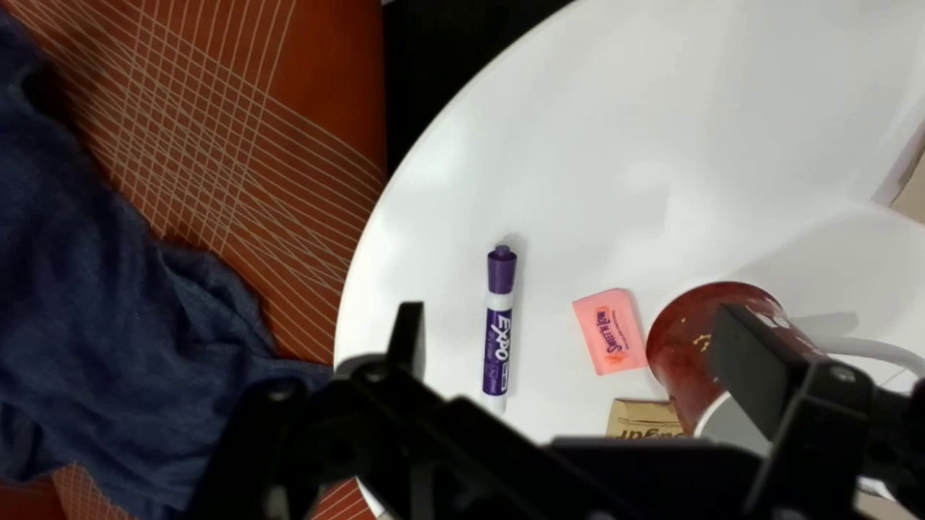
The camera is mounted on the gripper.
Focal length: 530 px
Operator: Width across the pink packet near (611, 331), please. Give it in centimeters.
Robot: 3.6
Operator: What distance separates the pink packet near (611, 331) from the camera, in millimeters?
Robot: 348
